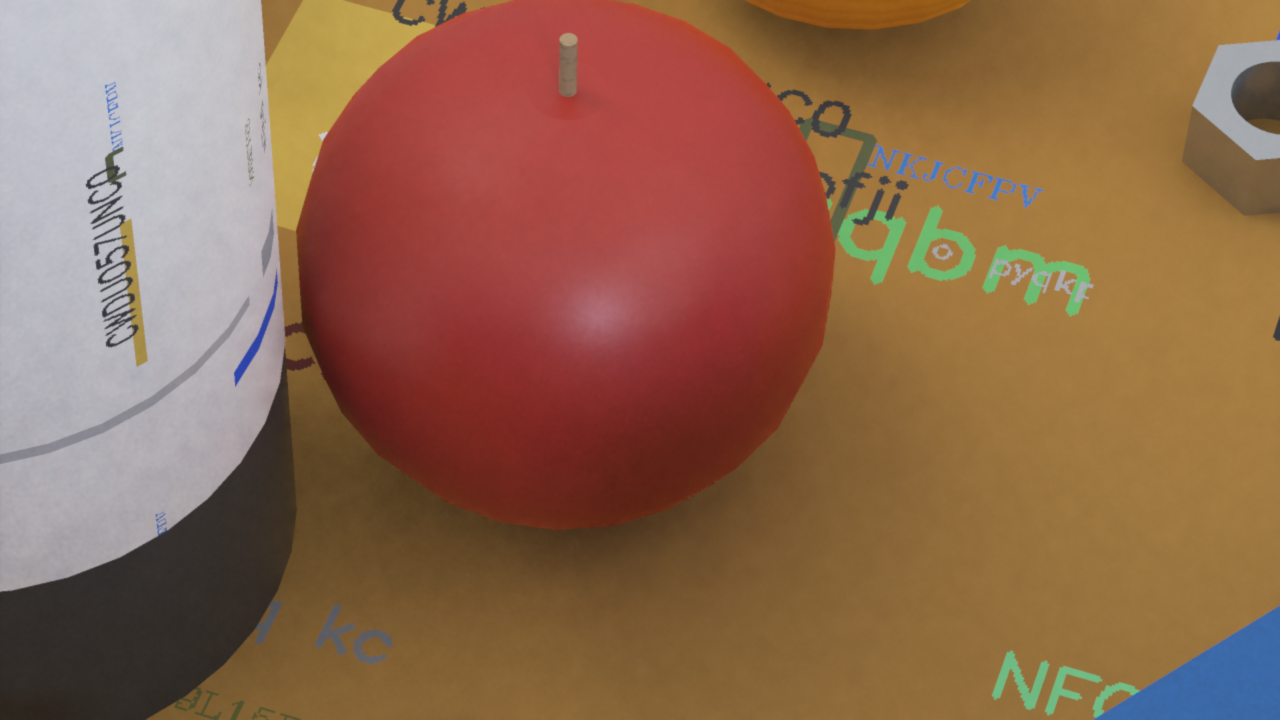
I'm trying to tell which is farther from the camera, pixel (433, 475) or pixel (724, 40). Answer: pixel (724, 40)
Straight-line distance, pixel (86, 8) to pixel (433, 475) in mm? A rough figure will do. Answer: approximately 123 millimetres
Q: distance between pixel (12, 229) and pixel (1044, 178) in mm? A rough figure will do. Answer: approximately 215 millimetres
Tell me the distance from the camera to pixel (161, 191). I need it in mm. A rough figure will do. Answer: approximately 493 millimetres
Give the depth of pixel (86, 8) relative to the camera. I need it in mm. A rough figure will do. Answer: approximately 460 millimetres
If I drew a straight line from pixel (161, 191) to pixel (724, 40), how long would it be in mm? A rough figure will do. Answer: approximately 185 millimetres
Estimate the distance between the camera and pixel (12, 229). I need it in mm. A rough figure will do. Answer: approximately 480 millimetres
How far back from the lens is pixel (1044, 178) in mm? A rough figure will do. Answer: approximately 641 millimetres
